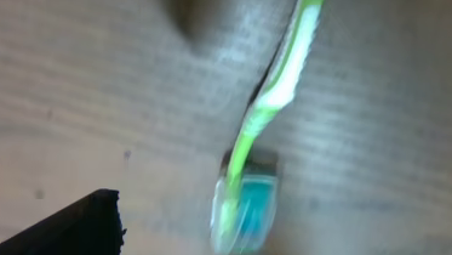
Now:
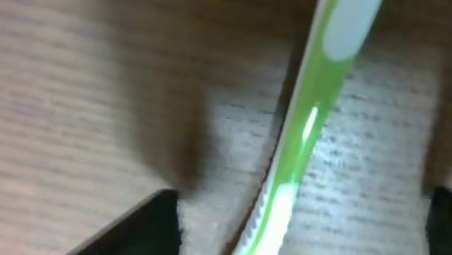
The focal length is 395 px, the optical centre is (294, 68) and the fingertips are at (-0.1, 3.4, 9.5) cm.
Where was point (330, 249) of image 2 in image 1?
[339, 91]
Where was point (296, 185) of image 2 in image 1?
[318, 8]
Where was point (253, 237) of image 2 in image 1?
[280, 62]
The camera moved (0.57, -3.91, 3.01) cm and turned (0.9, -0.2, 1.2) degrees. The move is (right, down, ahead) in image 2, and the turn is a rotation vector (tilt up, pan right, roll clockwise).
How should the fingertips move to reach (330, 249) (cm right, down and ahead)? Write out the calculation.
Same point in image 1: (339, 91)
Lens distortion: small
Corrected for the turn = (339, 91) rotated by (-0.9, 0.2, -1.2) degrees = (341, 96)
Disparity in y = 96 - 249 = -153 px
Pixels from centre = 96 - 68 = 28 px
Depth = (focal length * move down - pixels from centre * move ahead) / disparity = (395 * (-3.91) - 28 * 3.01) / (-153) = (-1544.45 - 84.28) / (-153) = -1628.73 / (-153) = 10.6 cm
Right of the camera = (x - centre x) * depth / focal length = (330 - 294) * 10.6 / 395 = 1.0 cm
Down from the camera = (y - centre y) * depth / focal length = (249 - 68) * 10.6 / 395 = 4.9 cm
Offset = (right, down, depth) - fingertips = (1.0, 4.9, 10.6) - (-0.1, 3.4, 9.5) = (1.1, 1.5, 1.1) cm
Between the fingers? no
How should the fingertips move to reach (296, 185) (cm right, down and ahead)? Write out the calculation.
Same point in image 1: (318, 8)
Lens distortion: small
Corrected for the turn = (318, 8) rotated by (-0.9, 0.2, -1.2) degrees = (318, 14)
Disparity in y = 14 - 185 = -171 px
Pixels from centre = 14 - 68 = -54 px
Depth = (focal length * move down - pixels from centre * move ahead) / disparity = (395 * (-3.91) - (-54) * 3.01) / (-171) = (-1544.45 - (-162.54)) / (-171) = -1381.91 / (-171) = 8.1 cm
Right of the camera = (x - centre x) * depth / focal length = (296 - 294) * 8.1 / 395 = 0.0 cm
Down from the camera = (y - centre y) * depth / focal length = (185 - 68) * 8.1 / 395 = 2.4 cm
Offset = (right, down, depth) - fingertips = (0.0, 2.4, 8.1) - (-0.1, 3.4, 9.5) = (0.1, -1.0, -1.4) cm
Between the fingers? maybe
